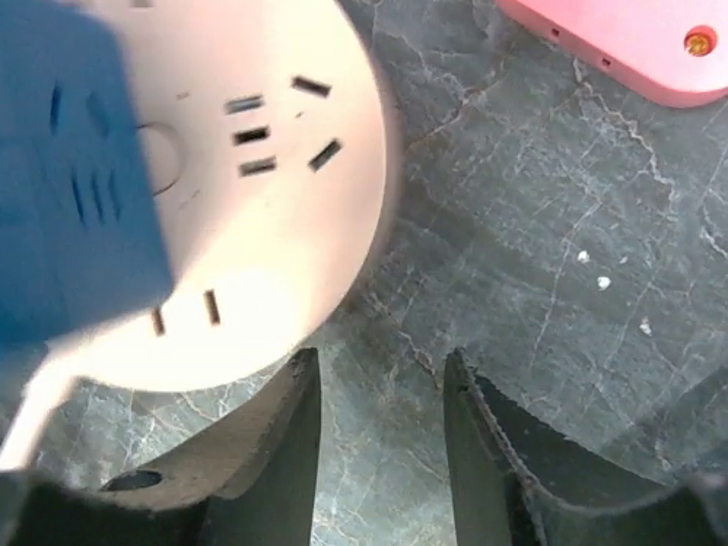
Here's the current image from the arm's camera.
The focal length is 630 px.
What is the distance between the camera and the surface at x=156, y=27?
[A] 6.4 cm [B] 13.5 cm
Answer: B
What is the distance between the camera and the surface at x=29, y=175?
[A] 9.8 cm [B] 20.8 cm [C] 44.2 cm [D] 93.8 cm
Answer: A
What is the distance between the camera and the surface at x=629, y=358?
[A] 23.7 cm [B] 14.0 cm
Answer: B
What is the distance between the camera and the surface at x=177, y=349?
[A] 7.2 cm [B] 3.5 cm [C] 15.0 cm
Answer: C
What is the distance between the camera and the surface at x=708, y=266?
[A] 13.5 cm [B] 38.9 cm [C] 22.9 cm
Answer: A
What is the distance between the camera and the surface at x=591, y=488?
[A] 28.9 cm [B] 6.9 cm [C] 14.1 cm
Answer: B
